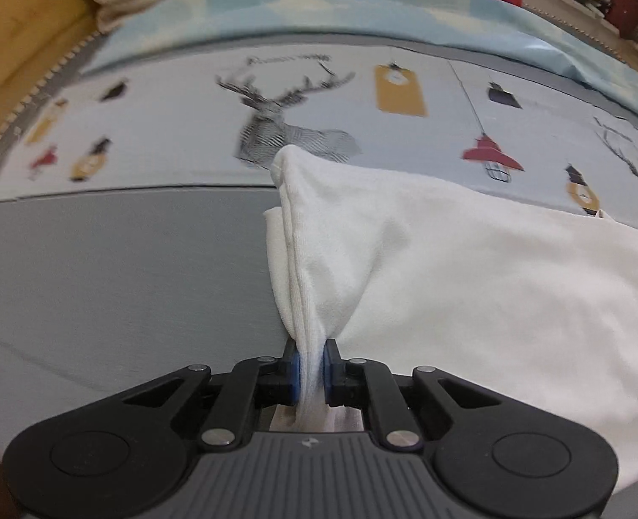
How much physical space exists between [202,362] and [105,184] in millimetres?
244

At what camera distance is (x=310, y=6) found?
0.45m

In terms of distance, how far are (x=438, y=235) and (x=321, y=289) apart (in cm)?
9.6

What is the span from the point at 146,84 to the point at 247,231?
0.36 m

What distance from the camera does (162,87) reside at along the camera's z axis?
382 millimetres

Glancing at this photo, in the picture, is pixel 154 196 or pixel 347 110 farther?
pixel 347 110

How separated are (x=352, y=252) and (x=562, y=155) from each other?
0.36 metres

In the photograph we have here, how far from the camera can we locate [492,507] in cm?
3.6

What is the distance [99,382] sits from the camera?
19.8 centimetres

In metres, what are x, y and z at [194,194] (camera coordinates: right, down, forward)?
(-0.118, -0.062, 0.280)

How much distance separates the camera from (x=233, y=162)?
29.7 centimetres

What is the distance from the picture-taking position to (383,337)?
0.609 ft

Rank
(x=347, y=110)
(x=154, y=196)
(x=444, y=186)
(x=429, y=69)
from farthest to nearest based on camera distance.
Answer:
(x=429, y=69) > (x=347, y=110) > (x=154, y=196) > (x=444, y=186)

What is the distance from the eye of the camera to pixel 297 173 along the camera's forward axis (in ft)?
0.64

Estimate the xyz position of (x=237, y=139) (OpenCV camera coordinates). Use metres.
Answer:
(-0.087, -0.129, 0.313)

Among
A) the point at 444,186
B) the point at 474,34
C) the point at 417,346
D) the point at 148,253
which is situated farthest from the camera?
the point at 474,34

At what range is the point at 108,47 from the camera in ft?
1.62

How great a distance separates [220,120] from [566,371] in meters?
0.43

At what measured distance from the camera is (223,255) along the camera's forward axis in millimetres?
249

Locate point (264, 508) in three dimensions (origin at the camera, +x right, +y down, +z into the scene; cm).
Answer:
(-0.9, 4.2, 4.1)

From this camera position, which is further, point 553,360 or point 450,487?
point 553,360

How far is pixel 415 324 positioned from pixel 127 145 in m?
0.38

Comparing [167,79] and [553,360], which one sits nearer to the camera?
[553,360]
